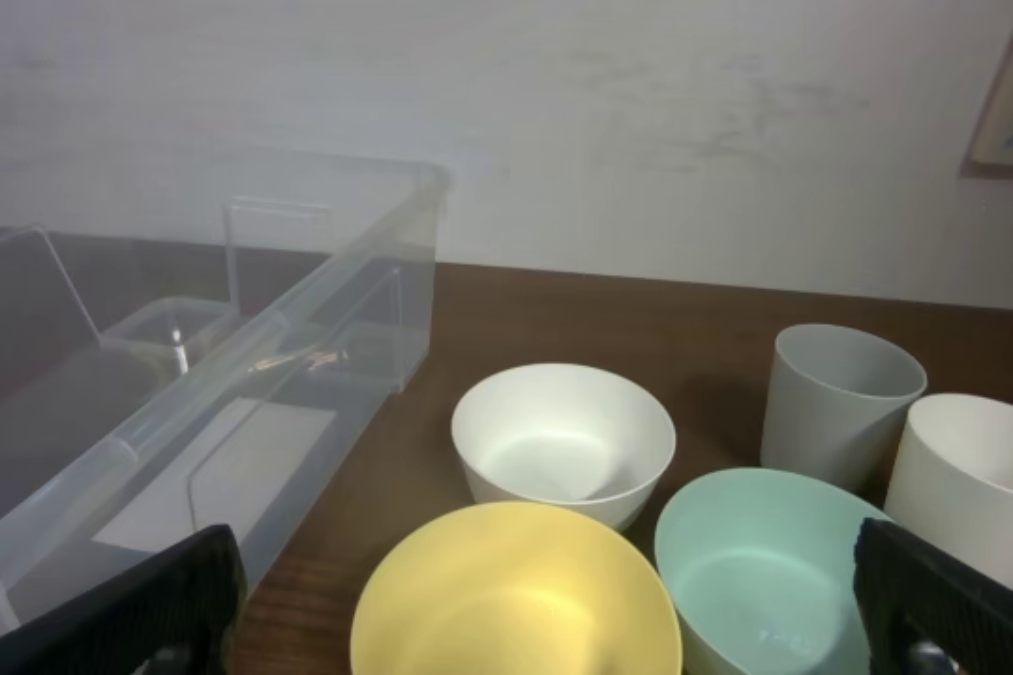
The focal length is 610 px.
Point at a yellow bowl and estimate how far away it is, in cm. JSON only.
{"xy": [513, 591], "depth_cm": 27.9}
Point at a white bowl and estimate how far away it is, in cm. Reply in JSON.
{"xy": [563, 432], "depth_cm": 38.0}
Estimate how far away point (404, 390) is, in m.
0.43
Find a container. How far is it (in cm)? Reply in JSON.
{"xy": [188, 327], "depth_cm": 47.9}
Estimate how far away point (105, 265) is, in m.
0.46
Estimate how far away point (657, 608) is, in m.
0.24
